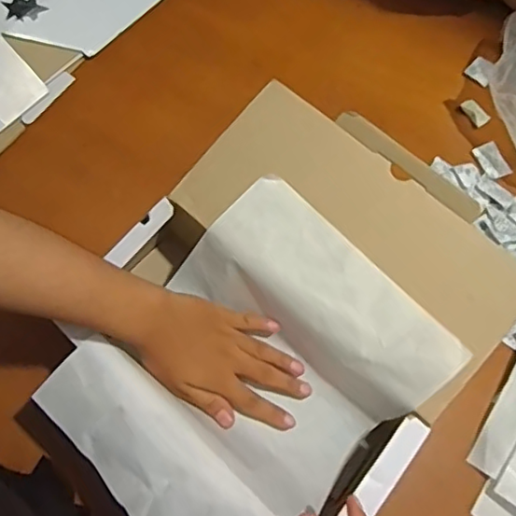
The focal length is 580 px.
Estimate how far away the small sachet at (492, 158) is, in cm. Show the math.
Edges: (481, 144), (502, 178)
Real span ≈ 4.5 cm
Span in the image = √((502 - 481)² + (178 - 144)²) = 40 px
Distance = focal length · real span / span in the image = 580 · 4.5 / 40 = 65.2 cm
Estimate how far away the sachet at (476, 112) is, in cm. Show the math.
Edges: (463, 101), (485, 125)
Real span ≈ 3.8 cm
Span in the image = √((485 - 463)² + (125 - 101)²) = 33 px
Distance = focal length · real span / span in the image = 580 · 3.8 / 33 = 66.8 cm
